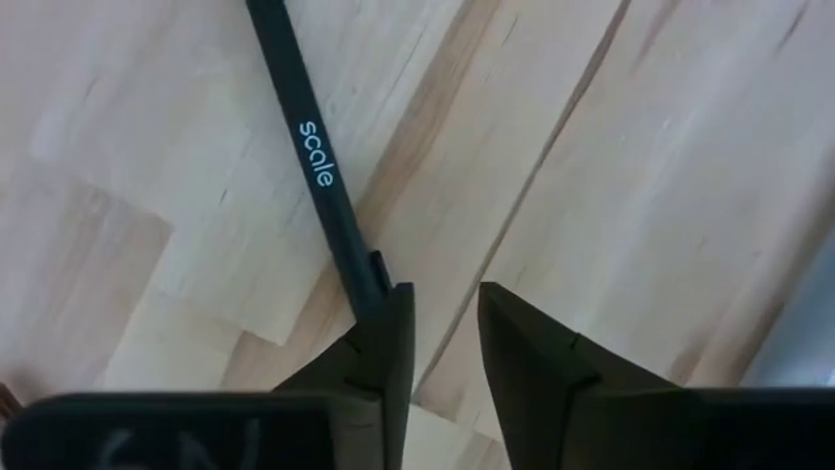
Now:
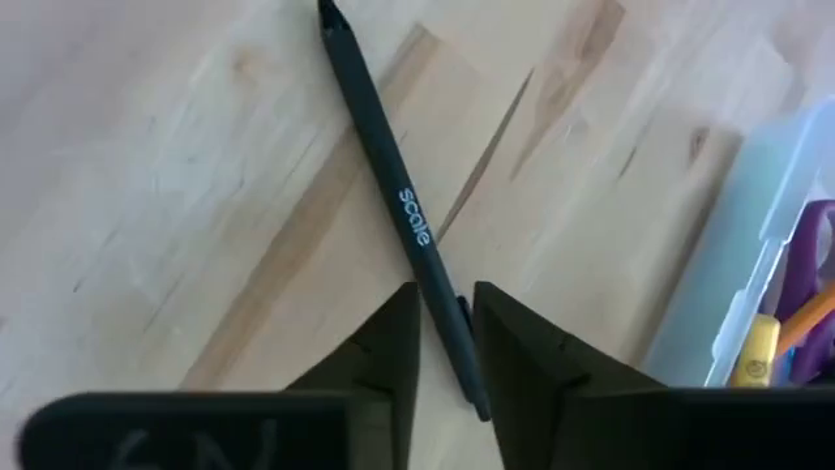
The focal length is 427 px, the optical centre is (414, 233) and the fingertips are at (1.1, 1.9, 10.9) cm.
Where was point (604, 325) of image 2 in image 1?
[753, 230]
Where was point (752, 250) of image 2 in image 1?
out of view
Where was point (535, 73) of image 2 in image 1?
out of view
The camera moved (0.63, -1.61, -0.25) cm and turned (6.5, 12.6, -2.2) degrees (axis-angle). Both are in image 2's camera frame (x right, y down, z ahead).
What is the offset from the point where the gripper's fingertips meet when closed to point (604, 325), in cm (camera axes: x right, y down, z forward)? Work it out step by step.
Match in image 1: (753, 230)
Lens distortion: small
Corrected for the turn = (753, 230) rotated by (-6.5, -12.6, 2.2) degrees = (621, 286)
Shift in y = 286 - 325 = -39 px
Pixels from centre = 286 - 233 = 53 px
Depth = (focal length × move down - pixels from centre × move ahead) / shift = (427 × (-1.61) - 53 × (-0.25)) / (-39) = (-687.47 - (-13.25)) / (-39) = -674.22 / (-39) = 17.3 cm
Right of the camera = (x - centre x) × depth / focal length = (604 - 414) × 17.3 / 427 = 7.7 cm
Down from the camera = (y - centre y) × depth / focal length = (325 - 233) × 17.3 / 427 = 3.7 cm
Offset = (right, down, depth) - fingertips = (7.7, 3.7, 17.3) - (1.1, 1.9, 10.9) = (6.6, 1.8, 6.4) cm
Between the fingers? no
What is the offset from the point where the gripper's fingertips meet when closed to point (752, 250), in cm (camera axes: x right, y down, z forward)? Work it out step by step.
Match in image 1: out of view, so can't triangulate
Depth by eye ≈ 15.3 cm
Right of the camera ≈ 12.3 cm
Down from the camera ≈ 0.6 cm
Offset = (right, down, depth) - fingertips = (12.3, 0.6, 15.3) - (1.1, 1.9, 10.9) = (11.2, -1.3, 4.4) cm
Between the fingers? no
